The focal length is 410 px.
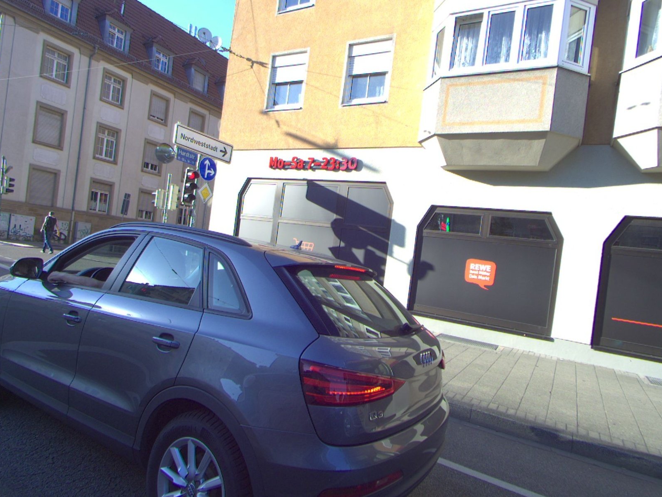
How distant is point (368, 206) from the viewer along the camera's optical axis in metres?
10.2

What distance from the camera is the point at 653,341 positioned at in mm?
7345

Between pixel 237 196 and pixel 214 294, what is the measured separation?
29.8 ft

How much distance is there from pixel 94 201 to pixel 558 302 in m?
32.2

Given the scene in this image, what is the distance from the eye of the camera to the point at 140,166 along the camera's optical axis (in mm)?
28212

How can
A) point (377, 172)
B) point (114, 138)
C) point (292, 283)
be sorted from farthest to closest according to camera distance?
point (114, 138), point (377, 172), point (292, 283)

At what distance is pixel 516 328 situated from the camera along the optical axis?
8.44m

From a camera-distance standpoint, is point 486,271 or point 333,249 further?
point 333,249

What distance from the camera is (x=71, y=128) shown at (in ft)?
79.6

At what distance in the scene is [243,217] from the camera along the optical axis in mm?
12233

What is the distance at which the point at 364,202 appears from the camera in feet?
33.8

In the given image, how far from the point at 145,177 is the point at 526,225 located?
26431 millimetres

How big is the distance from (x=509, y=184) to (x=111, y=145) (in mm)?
26527

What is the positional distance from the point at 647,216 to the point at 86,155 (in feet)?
90.8

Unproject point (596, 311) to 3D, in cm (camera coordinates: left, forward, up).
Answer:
(-507, 779, -115)

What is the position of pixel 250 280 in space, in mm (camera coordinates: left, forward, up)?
(413, 2101, -158)

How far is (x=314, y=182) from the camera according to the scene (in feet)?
36.3

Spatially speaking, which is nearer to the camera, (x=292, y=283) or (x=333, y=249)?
(x=292, y=283)

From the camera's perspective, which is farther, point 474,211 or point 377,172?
point 377,172

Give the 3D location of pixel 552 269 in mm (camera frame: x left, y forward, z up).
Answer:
(-4436, 8200, -403)

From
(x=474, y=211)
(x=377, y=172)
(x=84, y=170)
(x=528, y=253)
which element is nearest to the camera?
(x=528, y=253)

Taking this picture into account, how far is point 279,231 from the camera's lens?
37.7ft

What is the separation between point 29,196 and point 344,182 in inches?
834
